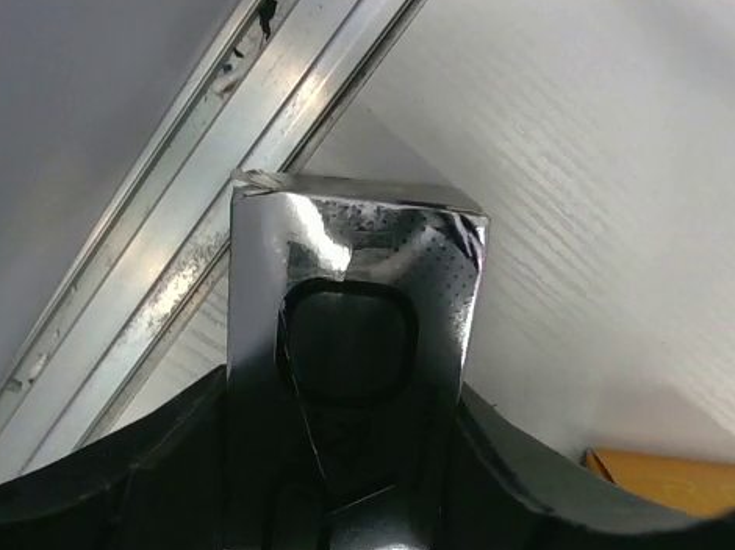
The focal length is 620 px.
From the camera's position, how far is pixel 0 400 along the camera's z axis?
16.8 cm

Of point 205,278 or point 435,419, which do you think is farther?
point 205,278

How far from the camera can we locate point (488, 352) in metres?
0.155

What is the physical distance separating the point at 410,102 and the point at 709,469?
118 mm

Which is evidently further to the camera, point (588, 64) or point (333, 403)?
point (588, 64)

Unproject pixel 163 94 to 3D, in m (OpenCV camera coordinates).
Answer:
(-0.048, -0.042, 0.147)

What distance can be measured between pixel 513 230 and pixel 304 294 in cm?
6.2

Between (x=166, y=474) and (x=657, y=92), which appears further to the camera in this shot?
(x=657, y=92)

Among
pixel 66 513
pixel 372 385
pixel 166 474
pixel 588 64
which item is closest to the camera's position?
pixel 66 513

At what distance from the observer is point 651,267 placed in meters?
0.148

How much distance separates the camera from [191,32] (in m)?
0.144

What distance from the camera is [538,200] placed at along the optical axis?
0.147 m

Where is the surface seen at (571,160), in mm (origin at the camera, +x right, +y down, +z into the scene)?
(47, -26, 145)

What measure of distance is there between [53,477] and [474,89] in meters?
0.114

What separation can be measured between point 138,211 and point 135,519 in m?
0.094

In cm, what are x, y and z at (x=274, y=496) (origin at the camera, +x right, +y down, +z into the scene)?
(-1.8, 4.4, 11.9)

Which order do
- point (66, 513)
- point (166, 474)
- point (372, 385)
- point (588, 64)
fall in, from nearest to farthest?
point (66, 513) < point (166, 474) < point (372, 385) < point (588, 64)

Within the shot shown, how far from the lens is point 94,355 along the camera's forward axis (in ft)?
0.537

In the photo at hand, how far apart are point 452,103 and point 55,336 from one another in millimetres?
119

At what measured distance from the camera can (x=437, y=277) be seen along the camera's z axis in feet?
0.361

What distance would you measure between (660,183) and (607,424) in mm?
61

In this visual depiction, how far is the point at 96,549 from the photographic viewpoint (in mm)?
65

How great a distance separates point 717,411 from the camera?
155 millimetres
